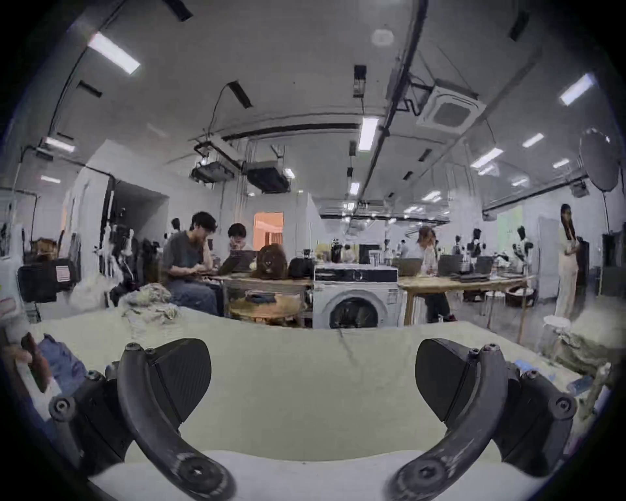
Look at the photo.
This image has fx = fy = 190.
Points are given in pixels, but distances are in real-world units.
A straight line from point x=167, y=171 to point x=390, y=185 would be 847 centimeters long.
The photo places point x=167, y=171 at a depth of 363 centimeters.
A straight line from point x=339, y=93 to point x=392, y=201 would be 533 centimeters long.
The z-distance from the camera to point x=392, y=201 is 770 centimeters.
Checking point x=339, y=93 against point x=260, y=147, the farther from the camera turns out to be point x=260, y=147.
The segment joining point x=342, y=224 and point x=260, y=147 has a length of 445 centimeters.
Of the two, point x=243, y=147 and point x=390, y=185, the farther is point x=390, y=185.
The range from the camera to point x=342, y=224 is 764 centimeters.
